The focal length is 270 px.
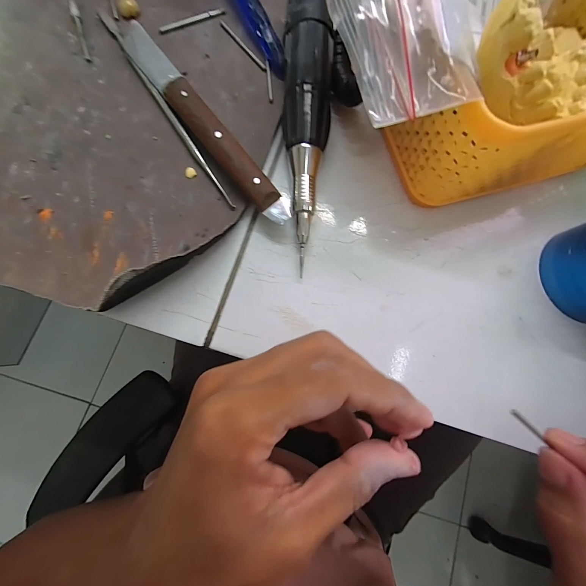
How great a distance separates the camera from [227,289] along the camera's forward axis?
0.499 ft

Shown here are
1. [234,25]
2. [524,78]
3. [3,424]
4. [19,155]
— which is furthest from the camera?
[3,424]

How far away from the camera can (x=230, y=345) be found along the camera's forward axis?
5.78 inches

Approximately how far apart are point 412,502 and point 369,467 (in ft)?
1.504

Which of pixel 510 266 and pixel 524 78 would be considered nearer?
pixel 524 78

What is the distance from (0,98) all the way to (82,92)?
0.140 feet

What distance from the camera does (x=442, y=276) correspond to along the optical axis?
6.32 inches

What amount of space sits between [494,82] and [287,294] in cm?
13.5

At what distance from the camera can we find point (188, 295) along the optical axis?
0.150 meters

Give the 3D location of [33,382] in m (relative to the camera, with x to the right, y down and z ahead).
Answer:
(-0.863, 0.296, 0.910)

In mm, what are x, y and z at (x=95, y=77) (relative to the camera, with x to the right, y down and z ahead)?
(-118, -129, 164)

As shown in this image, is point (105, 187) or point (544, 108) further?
point (105, 187)

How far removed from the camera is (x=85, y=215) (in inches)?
5.81

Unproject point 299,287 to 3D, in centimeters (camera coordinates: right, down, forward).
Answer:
(0.4, -0.3, 15.5)

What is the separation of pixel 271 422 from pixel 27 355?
3.857 ft

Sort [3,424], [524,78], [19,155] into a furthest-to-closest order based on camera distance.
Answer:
[3,424] → [19,155] → [524,78]

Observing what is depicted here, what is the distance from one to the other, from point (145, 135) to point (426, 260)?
0.180 m

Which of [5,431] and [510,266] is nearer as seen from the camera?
[510,266]

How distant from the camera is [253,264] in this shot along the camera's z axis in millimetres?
156

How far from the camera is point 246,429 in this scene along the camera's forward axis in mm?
86

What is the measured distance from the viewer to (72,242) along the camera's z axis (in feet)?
0.475

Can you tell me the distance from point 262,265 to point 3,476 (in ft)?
4.958

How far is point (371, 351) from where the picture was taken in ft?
0.494
